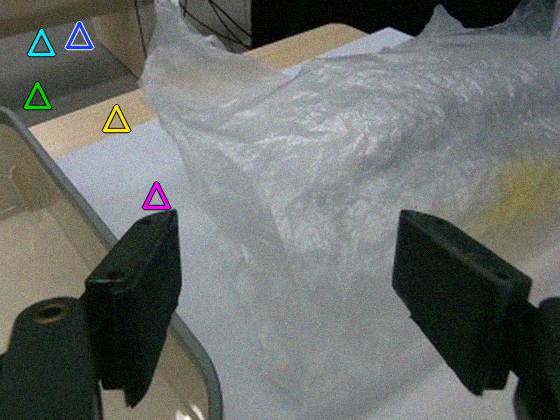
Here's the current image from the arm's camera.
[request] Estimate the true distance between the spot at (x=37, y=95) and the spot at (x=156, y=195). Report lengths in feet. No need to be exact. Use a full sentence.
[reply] The Euclidean distance from the spot at (x=37, y=95) to the spot at (x=156, y=195) measures 6 feet.
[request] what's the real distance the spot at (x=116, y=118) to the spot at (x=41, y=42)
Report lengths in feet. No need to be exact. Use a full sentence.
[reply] The distance from the spot at (x=116, y=118) to the spot at (x=41, y=42) is 7 feet.
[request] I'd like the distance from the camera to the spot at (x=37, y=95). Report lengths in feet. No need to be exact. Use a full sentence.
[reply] Relative to the camera, the spot at (x=37, y=95) sits at a depth of 5 feet.
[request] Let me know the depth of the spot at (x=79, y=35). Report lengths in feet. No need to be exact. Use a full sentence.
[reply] The spot at (x=79, y=35) is at a depth of 7 feet.
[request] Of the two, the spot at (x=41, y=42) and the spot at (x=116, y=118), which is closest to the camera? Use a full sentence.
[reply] Of the two, the spot at (x=41, y=42) and the spot at (x=116, y=118), the one nearest the camera is the spot at (x=116, y=118).
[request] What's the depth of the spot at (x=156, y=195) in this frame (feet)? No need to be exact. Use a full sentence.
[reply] The spot at (x=156, y=195) is at a depth of 1 foot.
